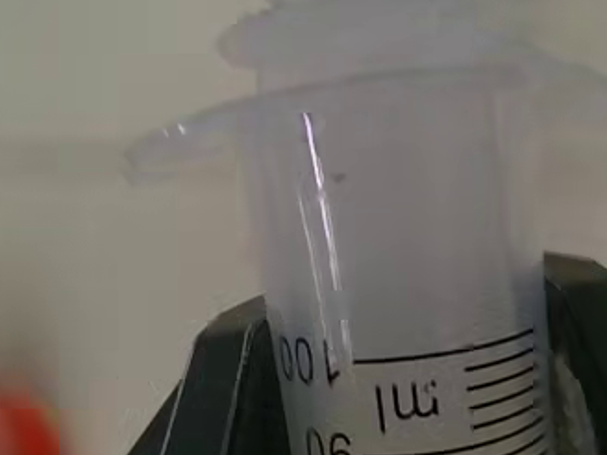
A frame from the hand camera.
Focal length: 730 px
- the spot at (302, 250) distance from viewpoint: 8 cm
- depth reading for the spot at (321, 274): 8 cm
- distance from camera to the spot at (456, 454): 7 cm
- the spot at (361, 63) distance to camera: 8 cm
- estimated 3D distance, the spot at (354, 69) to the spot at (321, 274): 2 cm
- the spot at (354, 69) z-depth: 8 cm
